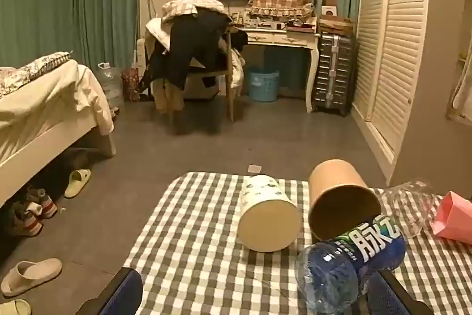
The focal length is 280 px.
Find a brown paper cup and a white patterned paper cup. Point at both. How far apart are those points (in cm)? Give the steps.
Brown paper cup: pixel (340, 197), depth: about 33.9 cm
White patterned paper cup: pixel (267, 213), depth: about 29.3 cm
Offset across the image: about 9.7 cm
Depth offset = 33.9 - 29.3 = 4.6 cm
Straight-line distance = sqrt(offset across the image^2 + depth offset^2) = sqrt(9.7^2 + 4.6^2) = 10.7 cm
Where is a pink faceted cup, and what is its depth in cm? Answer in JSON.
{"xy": [464, 220], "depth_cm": 30.7}
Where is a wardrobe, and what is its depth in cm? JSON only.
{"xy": [398, 33], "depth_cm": 132.0}
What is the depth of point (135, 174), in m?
1.414
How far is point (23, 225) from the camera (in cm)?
90.8
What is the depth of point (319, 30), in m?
2.029
